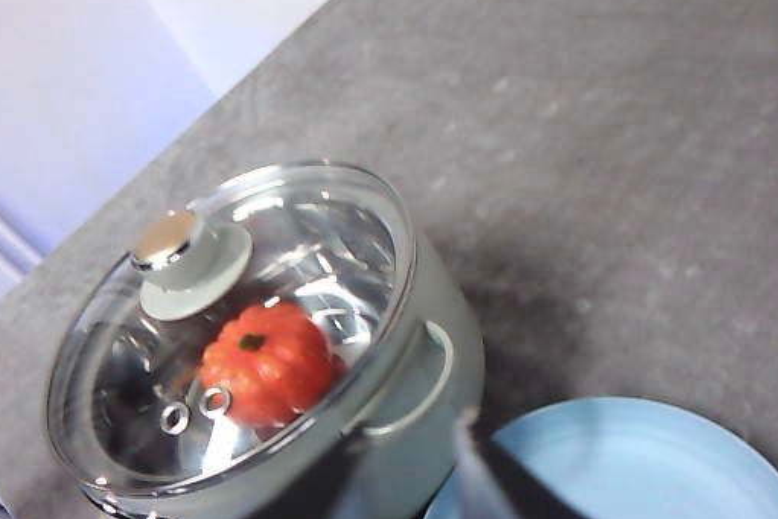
[INFO] the blue plate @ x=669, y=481 forward distance from tips along the approach axis: 7.6 inches.
[INFO] the blue plate left-right offset from the fingertips: 5.3 inches to the right.
[INFO] the blue plate vertical alignment error from the gripper's centerline, hand camera: 5.8 inches down.
